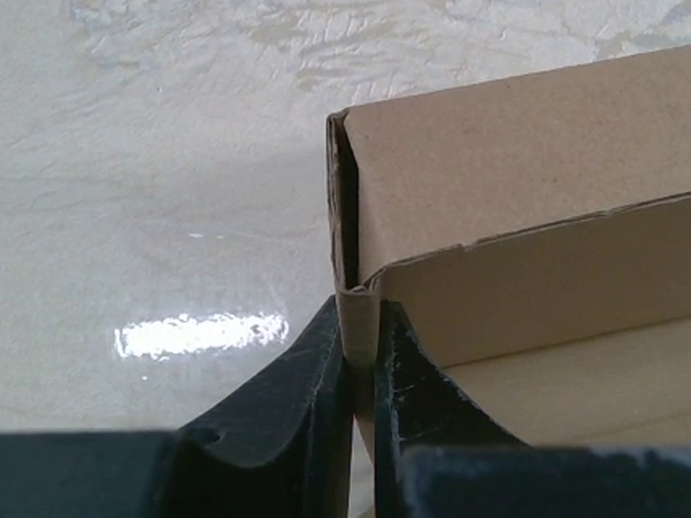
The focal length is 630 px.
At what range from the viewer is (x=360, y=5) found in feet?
0.836

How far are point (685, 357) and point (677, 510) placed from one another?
18.5cm

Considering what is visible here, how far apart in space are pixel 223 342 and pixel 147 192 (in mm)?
65

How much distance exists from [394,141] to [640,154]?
5.0cm

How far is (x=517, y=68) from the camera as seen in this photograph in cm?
24.4

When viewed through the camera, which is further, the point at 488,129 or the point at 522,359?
the point at 522,359

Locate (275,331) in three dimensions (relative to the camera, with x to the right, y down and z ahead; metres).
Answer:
(-0.024, 0.025, 0.228)

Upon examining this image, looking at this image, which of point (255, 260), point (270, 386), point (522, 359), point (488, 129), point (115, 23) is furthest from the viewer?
point (115, 23)

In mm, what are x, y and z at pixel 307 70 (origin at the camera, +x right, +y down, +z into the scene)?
(-15, -76, 250)

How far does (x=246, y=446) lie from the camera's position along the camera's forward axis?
75 millimetres

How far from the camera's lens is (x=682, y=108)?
0.414ft

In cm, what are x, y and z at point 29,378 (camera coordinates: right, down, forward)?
(-10.9, 4.1, 23.1)

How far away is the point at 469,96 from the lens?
5.31 inches

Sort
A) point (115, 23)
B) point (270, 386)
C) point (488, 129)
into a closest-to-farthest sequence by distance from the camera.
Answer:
1. point (270, 386)
2. point (488, 129)
3. point (115, 23)

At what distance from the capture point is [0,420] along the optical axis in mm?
228

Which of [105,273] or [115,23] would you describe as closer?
[105,273]

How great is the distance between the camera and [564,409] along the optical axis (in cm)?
19.4

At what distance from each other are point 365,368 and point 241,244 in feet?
0.429

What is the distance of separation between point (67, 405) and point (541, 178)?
0.183 m

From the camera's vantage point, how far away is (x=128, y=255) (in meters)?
0.238

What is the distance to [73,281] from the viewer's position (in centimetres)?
23.7

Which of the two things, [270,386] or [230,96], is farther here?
[230,96]

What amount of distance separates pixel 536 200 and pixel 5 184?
0.211 metres
